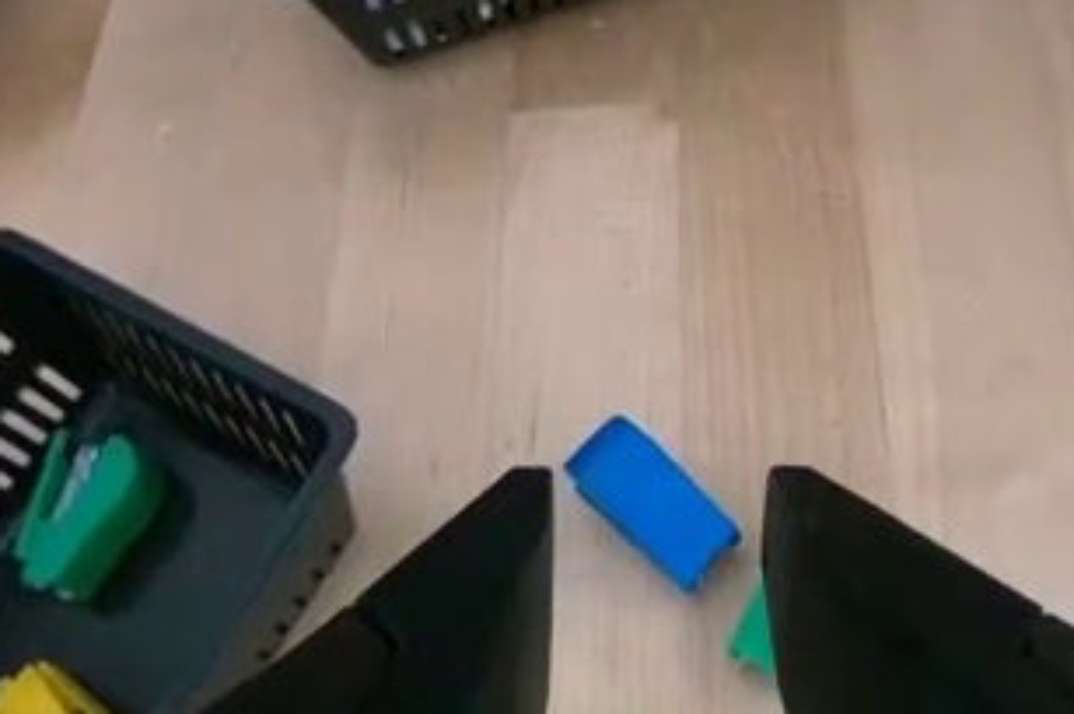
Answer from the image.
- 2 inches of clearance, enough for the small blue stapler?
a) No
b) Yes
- b
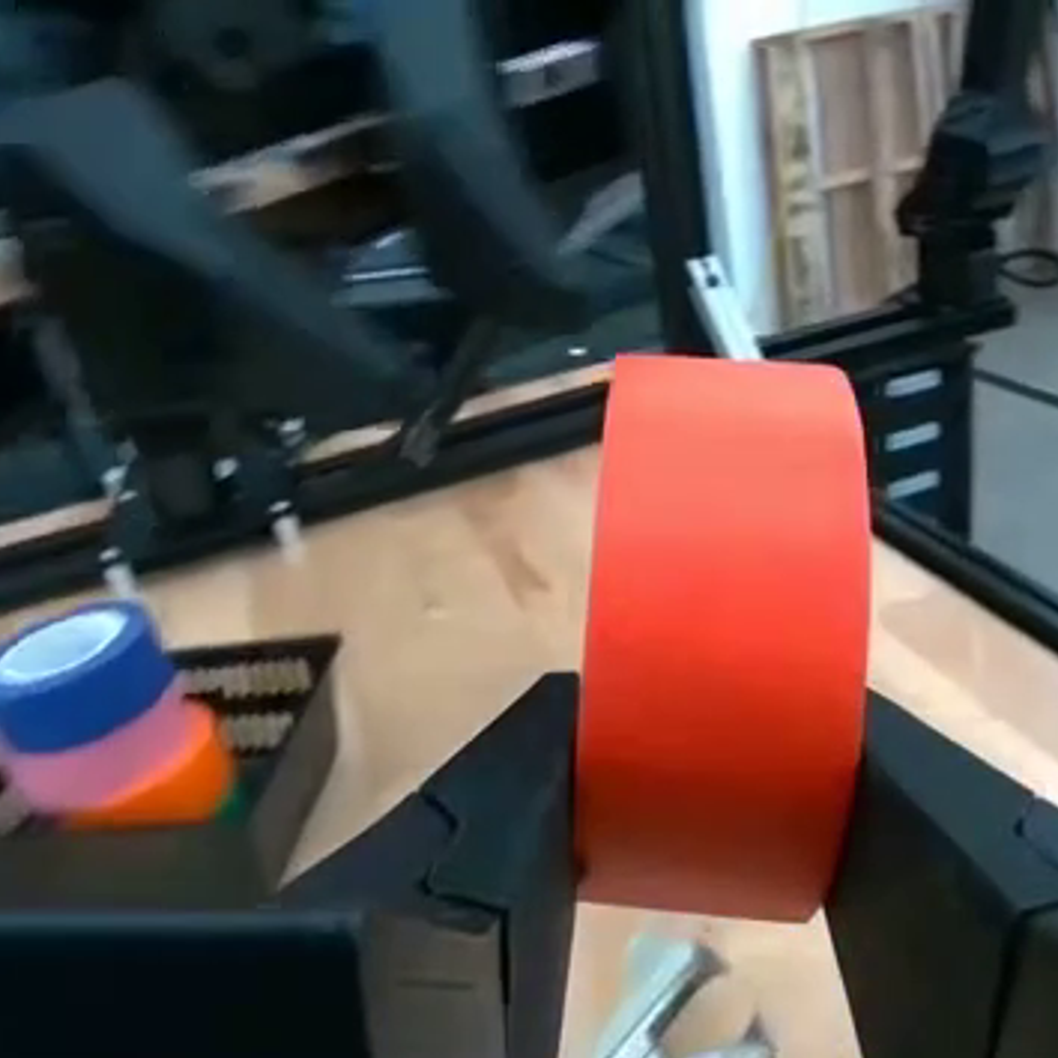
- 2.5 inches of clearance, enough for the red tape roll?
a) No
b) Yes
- b
